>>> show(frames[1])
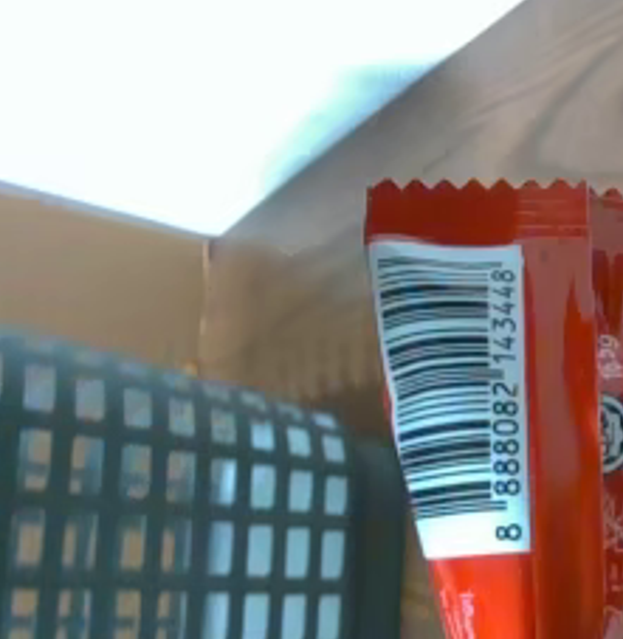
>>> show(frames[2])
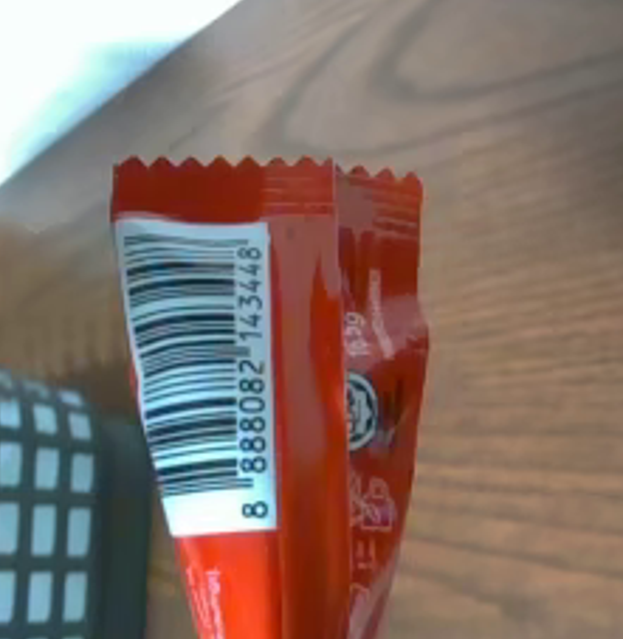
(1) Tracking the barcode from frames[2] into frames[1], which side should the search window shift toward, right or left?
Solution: Right
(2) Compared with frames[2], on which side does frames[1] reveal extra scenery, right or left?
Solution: Left
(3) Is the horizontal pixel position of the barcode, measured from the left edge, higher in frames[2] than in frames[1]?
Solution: No
